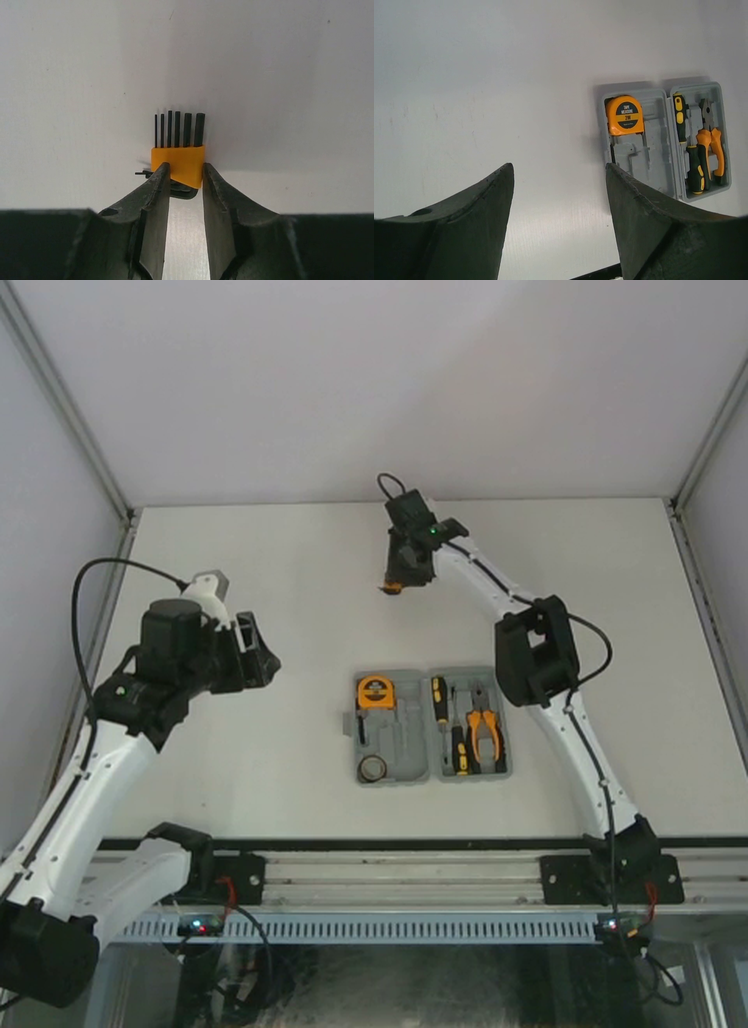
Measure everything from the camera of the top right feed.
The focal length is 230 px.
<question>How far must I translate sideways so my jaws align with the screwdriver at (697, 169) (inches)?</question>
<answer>It's 9.3 in to the right.</answer>
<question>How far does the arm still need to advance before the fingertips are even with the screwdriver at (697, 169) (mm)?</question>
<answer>Looks like 129 mm.</answer>
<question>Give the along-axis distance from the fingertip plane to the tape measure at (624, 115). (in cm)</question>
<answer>About 16.4 cm along the axis.</answer>
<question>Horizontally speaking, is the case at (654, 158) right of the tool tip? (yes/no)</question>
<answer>yes</answer>
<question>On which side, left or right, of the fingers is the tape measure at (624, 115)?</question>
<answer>The tape measure at (624, 115)? right.</answer>
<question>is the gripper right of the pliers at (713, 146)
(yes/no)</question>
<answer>no</answer>
